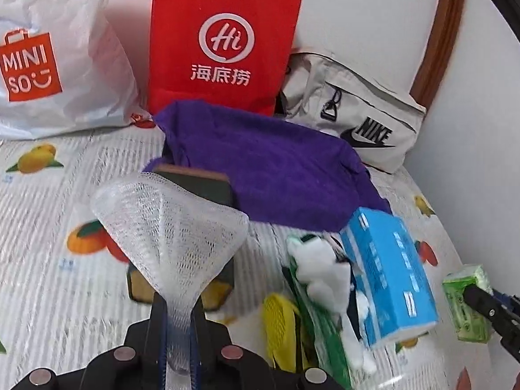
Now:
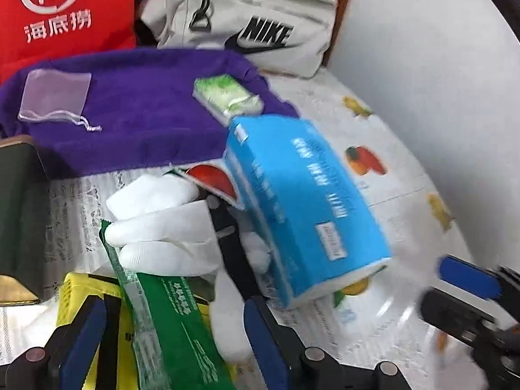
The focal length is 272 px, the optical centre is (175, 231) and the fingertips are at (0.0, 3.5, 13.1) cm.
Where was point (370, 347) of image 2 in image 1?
[412, 386]
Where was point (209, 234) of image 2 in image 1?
[347, 287]
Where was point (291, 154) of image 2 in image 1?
[393, 243]
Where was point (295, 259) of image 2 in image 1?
[388, 313]
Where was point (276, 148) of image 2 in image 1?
[385, 237]
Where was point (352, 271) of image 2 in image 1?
[418, 325]
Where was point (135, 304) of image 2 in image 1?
[318, 322]
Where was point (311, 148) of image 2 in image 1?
[403, 241]
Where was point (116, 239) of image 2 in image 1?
[304, 279]
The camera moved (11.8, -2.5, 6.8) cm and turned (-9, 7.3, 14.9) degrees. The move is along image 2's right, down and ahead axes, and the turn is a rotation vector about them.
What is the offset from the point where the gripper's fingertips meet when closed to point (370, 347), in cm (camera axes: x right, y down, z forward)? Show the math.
Same point in image 1: (412, 386)
Lens distortion: too large to triangulate
Depth ≈ 17.3 cm
Right of the camera ≈ 16.8 cm
Down from the camera ≈ 10.0 cm
Offset = (right, down, depth) - fingertips = (16.8, 10.0, 17.3) - (0.0, 3.5, 13.1) = (16.8, 6.5, 4.2) cm
Is that point where the fingertips would close? no
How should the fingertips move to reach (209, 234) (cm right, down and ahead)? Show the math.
Same point in image 1: (347, 287)
Lens distortion: too large to triangulate
Depth ≈ 17.3 cm
Right of the camera = (x - centre x) · depth / focal length = (209 - 175) · 17.3 / 272 = 2.2 cm
Down from the camera = (y - centre y) · depth / focal length = (234 - 231) · 17.3 / 272 = 0.2 cm
Offset = (right, down, depth) - fingertips = (2.2, 0.2, 17.3) - (0.0, 3.5, 13.1) = (2.2, -3.3, 4.2) cm
Is that point where the fingertips would close? no
